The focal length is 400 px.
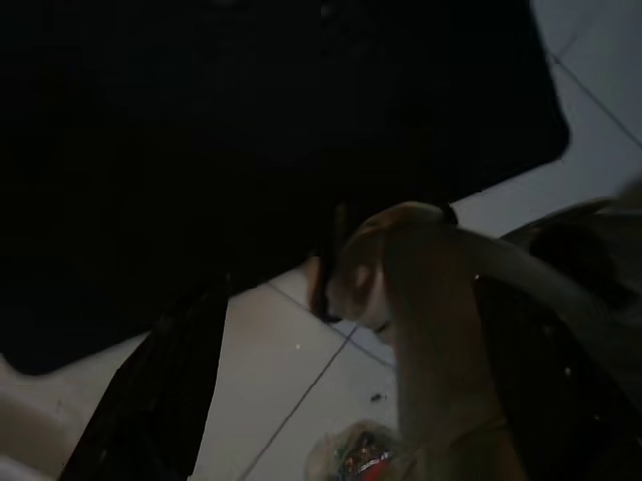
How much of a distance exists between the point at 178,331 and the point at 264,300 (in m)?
0.543

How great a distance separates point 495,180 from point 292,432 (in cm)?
54.0

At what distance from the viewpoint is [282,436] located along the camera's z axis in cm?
67.0

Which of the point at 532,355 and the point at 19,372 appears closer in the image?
the point at 532,355

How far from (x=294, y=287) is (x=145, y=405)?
557mm

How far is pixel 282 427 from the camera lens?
0.668 metres

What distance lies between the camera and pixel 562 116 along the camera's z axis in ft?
2.214

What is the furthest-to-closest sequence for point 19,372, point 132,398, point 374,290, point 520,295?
point 19,372
point 374,290
point 520,295
point 132,398

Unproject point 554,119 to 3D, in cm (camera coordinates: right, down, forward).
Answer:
(39.7, -20.9, 67.3)

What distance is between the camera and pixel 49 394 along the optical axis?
22.86 inches

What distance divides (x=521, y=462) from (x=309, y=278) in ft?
1.742

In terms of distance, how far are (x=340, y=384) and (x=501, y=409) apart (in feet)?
1.964

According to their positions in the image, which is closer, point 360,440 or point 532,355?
point 532,355

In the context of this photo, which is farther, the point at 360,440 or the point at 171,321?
the point at 360,440

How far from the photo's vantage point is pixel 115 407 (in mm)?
68

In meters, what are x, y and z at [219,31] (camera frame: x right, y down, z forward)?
(-0.136, -0.284, 0.534)

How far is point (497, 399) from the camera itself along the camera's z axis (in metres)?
0.103

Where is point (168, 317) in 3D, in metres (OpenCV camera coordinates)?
(-0.033, 0.016, 0.086)

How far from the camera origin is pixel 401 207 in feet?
0.983

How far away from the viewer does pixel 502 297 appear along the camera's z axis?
0.099 metres

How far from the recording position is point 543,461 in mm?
77

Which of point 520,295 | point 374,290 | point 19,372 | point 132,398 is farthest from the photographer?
point 19,372

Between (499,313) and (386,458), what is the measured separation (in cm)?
66.8
